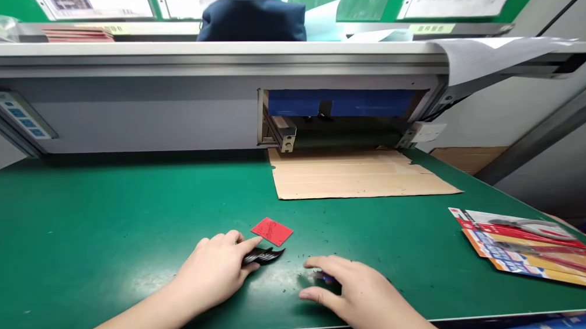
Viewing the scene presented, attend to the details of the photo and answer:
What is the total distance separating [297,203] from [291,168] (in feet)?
0.606

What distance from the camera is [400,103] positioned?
718 mm

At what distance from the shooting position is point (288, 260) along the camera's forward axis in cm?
31.9

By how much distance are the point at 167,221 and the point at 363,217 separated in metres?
0.450

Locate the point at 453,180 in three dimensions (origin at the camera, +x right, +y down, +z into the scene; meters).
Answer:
(0.464, 0.065, 0.631)

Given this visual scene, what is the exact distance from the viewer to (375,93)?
672mm

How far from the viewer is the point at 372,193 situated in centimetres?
53.1

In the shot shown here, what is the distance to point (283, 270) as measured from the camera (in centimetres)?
30.3

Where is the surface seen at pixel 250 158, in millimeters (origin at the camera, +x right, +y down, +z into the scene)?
(-158, -28, 662)

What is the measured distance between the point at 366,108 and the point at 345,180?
362mm

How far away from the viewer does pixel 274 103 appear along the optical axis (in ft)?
2.095

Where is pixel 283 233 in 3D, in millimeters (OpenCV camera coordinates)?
(-20, 189, 371)

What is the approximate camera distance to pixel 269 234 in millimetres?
362

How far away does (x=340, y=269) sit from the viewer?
0.239 metres

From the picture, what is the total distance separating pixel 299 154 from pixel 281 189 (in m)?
0.250

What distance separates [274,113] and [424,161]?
1.880 feet

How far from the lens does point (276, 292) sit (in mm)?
270
